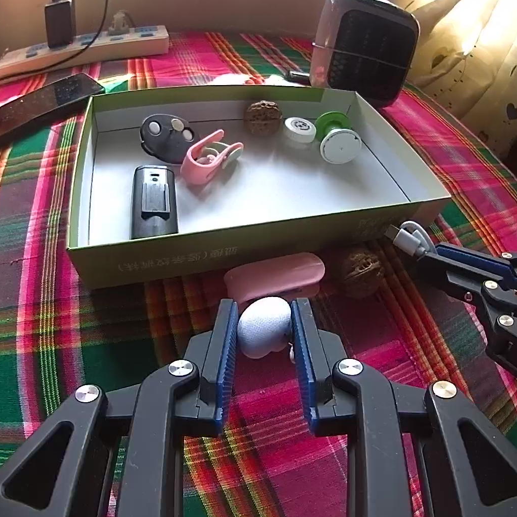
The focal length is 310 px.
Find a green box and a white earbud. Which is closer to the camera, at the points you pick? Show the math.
Green box: pixel (283, 201), depth ≈ 21.0 cm
White earbud: pixel (264, 326), depth ≈ 10.8 cm
Comparison: 10.8 < 21.0
Closer to the camera: white earbud
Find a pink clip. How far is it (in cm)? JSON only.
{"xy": [202, 162], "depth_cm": 20.8}
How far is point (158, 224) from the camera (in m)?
0.149
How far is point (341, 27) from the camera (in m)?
0.267
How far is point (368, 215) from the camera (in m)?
0.171
